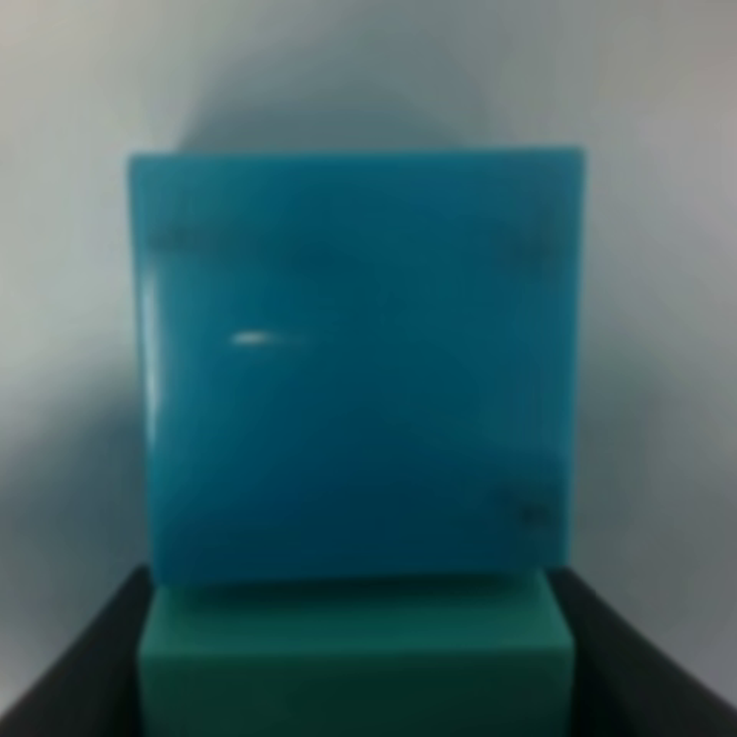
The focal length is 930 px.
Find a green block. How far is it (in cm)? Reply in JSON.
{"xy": [355, 660], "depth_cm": 8.5}
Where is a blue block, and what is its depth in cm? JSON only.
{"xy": [355, 361], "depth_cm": 8.5}
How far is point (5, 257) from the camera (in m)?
0.120
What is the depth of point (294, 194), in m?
0.081
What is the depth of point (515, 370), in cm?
8.7
